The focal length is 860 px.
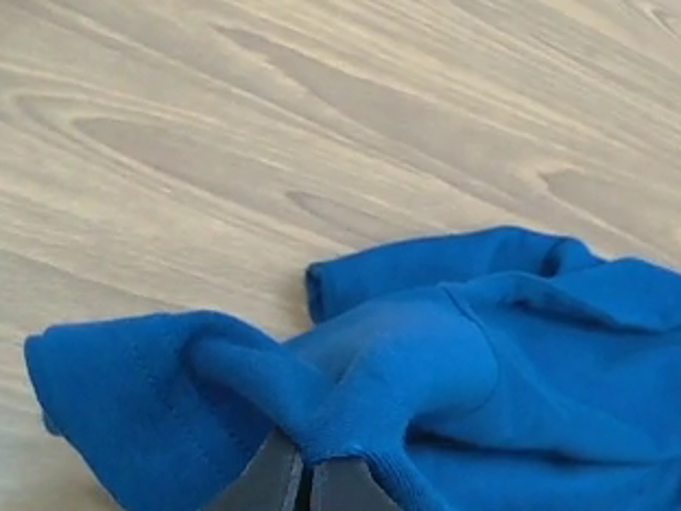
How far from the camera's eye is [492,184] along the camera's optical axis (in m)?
0.450

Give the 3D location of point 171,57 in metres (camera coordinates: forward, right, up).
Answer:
(0.389, -0.075, 0.087)

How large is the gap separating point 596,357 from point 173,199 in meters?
0.188

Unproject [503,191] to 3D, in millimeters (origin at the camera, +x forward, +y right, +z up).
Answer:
(451, 85, 33)

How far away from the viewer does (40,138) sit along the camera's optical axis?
345 mm

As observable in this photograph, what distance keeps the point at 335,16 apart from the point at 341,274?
0.151 metres

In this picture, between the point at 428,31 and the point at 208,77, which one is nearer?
the point at 208,77

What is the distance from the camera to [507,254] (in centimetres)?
40.4

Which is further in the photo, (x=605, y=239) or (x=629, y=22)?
(x=629, y=22)

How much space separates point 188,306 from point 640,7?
39.6 cm

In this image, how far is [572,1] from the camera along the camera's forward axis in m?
0.545

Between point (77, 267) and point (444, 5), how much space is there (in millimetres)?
265

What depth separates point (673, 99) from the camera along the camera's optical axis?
0.556 metres

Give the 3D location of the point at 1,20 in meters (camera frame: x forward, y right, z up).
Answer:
(0.358, -0.139, 0.095)

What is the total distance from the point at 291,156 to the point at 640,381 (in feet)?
0.600

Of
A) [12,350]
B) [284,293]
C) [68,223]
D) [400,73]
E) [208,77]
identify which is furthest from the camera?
[400,73]

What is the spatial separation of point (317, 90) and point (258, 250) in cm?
9.6

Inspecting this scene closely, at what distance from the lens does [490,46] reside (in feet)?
1.611

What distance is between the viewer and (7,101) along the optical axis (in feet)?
1.131

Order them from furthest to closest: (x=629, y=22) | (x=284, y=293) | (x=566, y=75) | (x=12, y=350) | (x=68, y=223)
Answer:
(x=629, y=22), (x=566, y=75), (x=284, y=293), (x=68, y=223), (x=12, y=350)

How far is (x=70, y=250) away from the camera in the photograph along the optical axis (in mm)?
332

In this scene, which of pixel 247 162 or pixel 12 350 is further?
pixel 247 162

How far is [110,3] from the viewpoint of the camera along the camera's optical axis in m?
0.385
